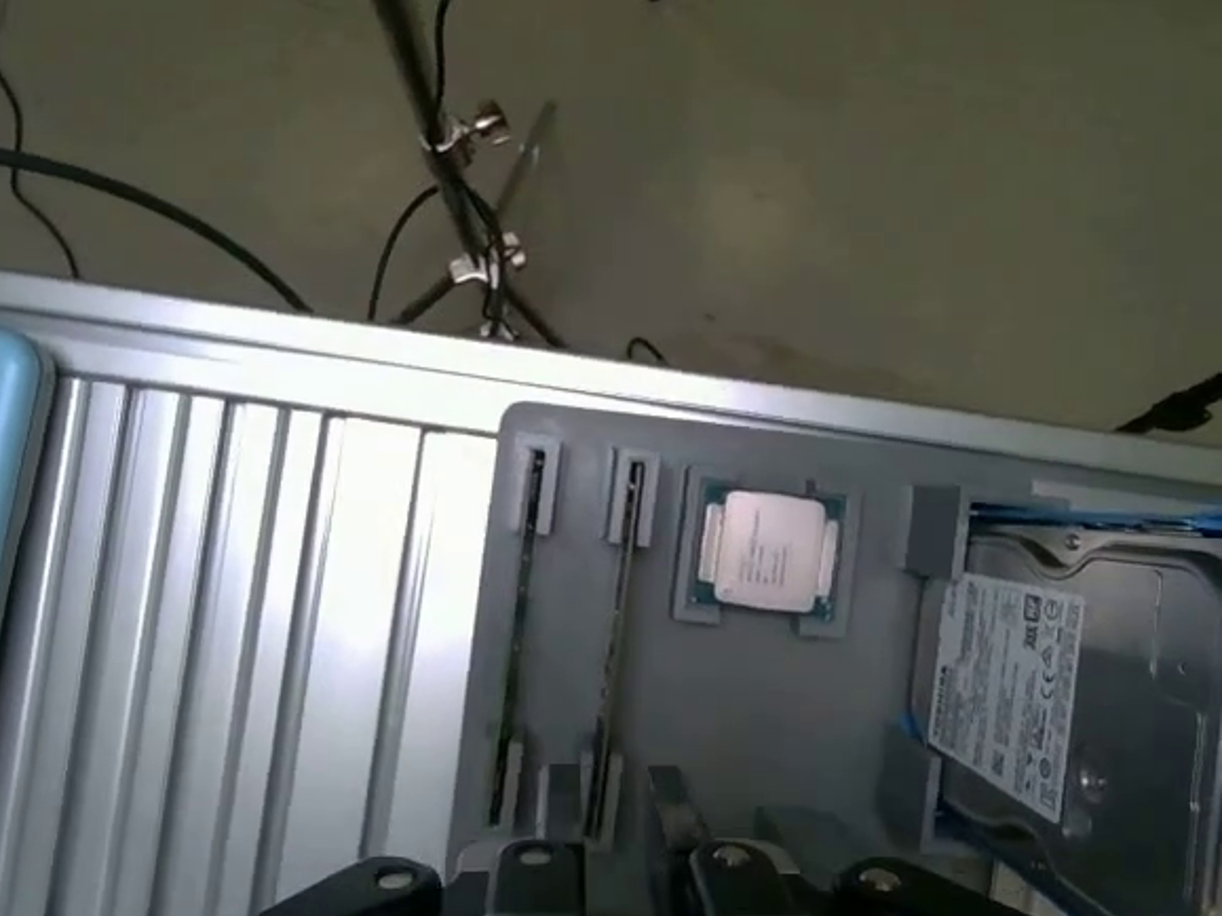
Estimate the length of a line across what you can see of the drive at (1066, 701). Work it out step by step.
Real size ~ 10.0 cm
Opposite edges: (1062, 905), (1070, 531)
Size in pixels = sqrt((1070 - 1062)**2 + (905 - 531)**2) = 374 px
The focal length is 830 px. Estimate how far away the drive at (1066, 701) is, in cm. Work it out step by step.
Depth = focal length * real size / size in pixels = 830 * 10.0 / 374 = 22.2 cm
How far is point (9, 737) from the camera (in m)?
0.32
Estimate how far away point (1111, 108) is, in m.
1.20
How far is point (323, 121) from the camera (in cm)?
118.1
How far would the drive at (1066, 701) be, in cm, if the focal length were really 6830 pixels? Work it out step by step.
Depth = focal length * real size / size in pixels = 6830 * 10.0 / 374 = 182.6 cm
